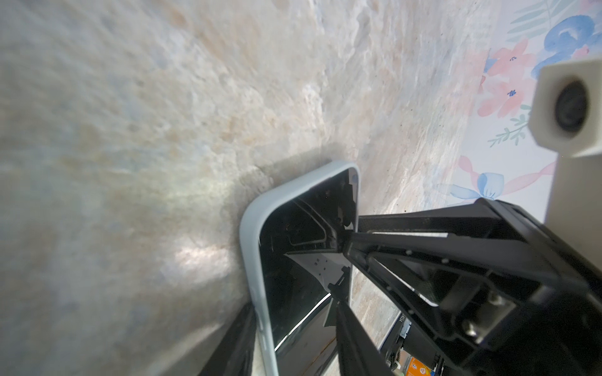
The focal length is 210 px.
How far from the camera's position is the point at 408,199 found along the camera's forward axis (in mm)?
252

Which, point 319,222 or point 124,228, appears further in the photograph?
point 319,222

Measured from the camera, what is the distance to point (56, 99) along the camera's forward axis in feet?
0.14

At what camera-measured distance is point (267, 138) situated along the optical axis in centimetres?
8.1

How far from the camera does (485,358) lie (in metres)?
0.10

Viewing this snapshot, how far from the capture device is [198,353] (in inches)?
3.19

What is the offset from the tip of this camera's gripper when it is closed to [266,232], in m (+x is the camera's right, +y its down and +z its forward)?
(-0.010, -0.037, -0.015)

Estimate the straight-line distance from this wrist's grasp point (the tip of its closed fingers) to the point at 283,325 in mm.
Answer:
12

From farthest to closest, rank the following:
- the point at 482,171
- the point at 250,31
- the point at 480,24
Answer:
the point at 482,171, the point at 480,24, the point at 250,31

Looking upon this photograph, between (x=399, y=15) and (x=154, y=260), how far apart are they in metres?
0.18

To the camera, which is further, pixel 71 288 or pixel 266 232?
pixel 266 232

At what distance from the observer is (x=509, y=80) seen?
0.47 metres

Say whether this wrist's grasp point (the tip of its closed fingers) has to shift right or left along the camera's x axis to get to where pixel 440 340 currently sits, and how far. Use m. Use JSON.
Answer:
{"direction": "right", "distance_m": 0.077}

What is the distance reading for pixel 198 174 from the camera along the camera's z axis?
0.07 meters

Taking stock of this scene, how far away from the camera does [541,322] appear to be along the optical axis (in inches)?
3.36

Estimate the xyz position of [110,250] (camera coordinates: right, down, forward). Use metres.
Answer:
(-0.047, 0.014, 0.054)

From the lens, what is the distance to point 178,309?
0.234ft

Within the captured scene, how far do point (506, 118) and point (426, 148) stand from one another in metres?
0.41

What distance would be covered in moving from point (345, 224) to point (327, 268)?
0.03m

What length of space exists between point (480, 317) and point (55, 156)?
0.16 meters

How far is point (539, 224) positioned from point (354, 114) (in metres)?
0.12

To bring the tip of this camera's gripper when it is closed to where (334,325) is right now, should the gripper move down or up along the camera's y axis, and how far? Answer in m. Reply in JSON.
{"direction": "down", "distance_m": 0.033}

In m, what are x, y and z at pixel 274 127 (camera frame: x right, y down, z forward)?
(-0.008, -0.024, 0.082)

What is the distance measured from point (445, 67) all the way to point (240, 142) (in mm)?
271

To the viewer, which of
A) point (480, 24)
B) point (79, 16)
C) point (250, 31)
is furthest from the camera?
point (480, 24)

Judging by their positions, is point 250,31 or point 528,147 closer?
point 250,31

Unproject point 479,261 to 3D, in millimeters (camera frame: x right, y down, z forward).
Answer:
(78, 27, 90)
